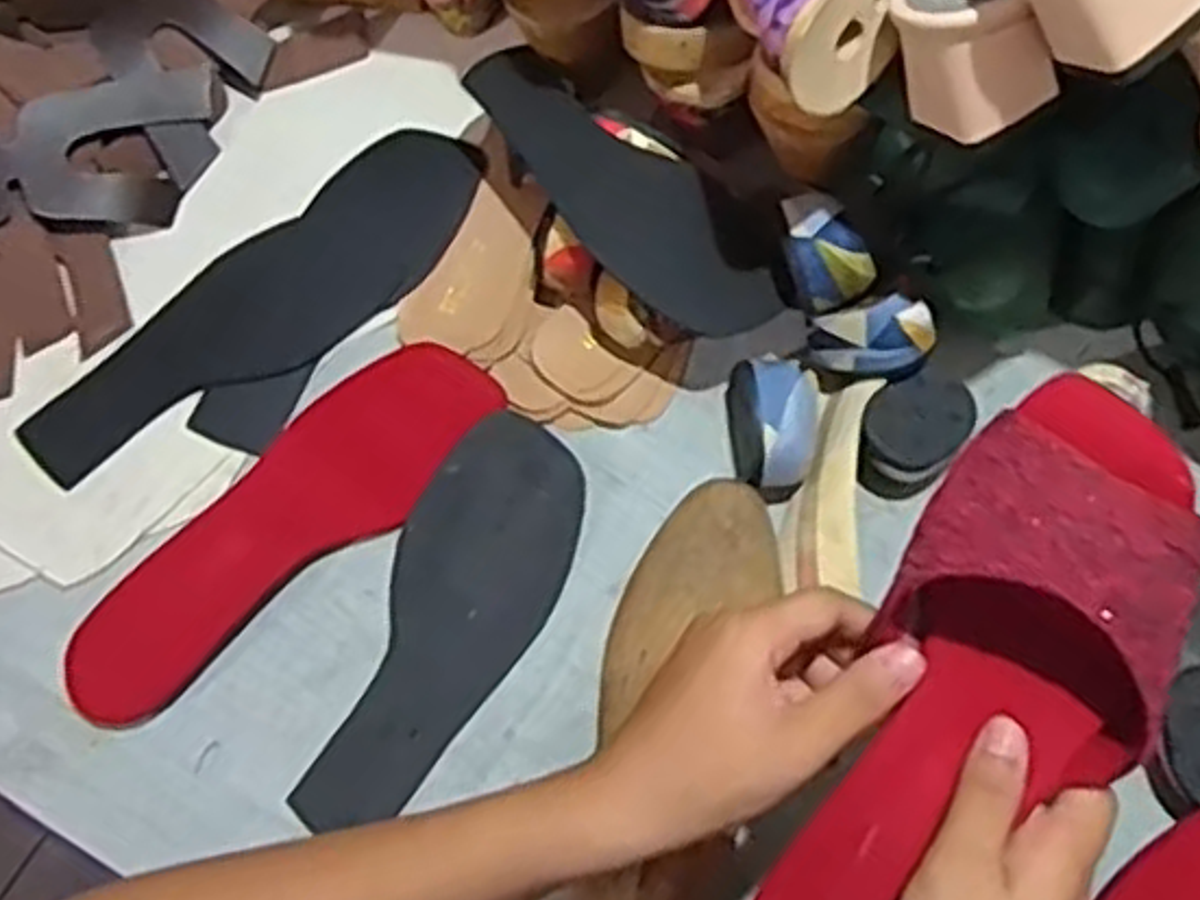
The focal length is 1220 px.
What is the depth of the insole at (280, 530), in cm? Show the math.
Edge pixels: (83, 718), (466, 361)
Real span ≈ 25.7 cm
Span in the image = sqrt((466 - 83)^2 + (718 - 361)^2) = 524 px
Depth = focal length * real span / span in the image = 1220 * 25.7 / 524 = 59.8 cm
